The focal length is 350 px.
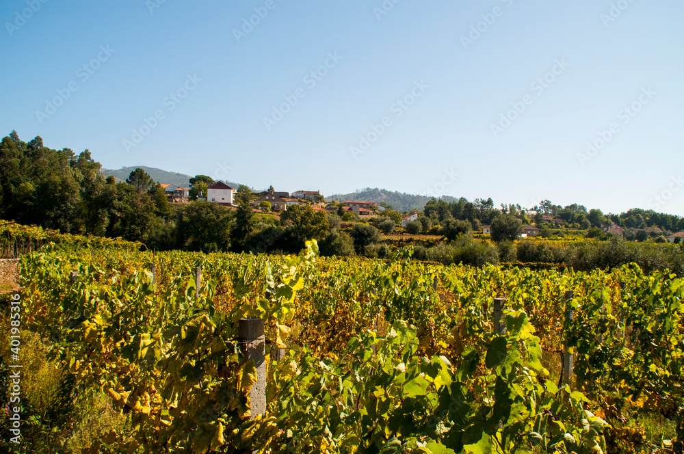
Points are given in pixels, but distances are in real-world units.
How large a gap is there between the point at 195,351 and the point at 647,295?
5.08 meters

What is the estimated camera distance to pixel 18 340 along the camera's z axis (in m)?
4.43

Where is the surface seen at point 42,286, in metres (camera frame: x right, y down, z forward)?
(-4.58, 0.91, 5.31)

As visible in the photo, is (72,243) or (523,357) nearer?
(523,357)

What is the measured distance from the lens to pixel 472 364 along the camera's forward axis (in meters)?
1.28

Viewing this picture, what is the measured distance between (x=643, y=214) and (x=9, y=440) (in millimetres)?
95945

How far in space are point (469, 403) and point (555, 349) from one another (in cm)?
597

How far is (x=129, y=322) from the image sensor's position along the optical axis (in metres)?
2.60

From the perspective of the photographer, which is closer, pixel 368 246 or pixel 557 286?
pixel 557 286

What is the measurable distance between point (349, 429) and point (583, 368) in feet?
7.78

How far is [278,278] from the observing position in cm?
192

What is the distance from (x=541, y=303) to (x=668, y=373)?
14.8 ft

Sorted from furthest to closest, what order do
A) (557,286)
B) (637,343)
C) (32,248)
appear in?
(32,248)
(557,286)
(637,343)

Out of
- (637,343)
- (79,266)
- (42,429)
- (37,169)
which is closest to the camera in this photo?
(42,429)

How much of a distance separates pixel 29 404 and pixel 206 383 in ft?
11.0

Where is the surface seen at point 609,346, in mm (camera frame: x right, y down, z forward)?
(2369, 1056, 3074)

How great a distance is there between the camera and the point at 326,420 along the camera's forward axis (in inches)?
58.7

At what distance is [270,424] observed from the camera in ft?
4.95

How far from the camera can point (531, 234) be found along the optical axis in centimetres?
5397

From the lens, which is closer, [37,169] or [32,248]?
[32,248]

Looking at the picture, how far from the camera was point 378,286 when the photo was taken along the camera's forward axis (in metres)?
5.56

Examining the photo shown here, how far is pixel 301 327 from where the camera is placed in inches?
259

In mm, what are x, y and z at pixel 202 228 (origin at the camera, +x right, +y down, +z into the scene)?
(-14146, 104, 35312)
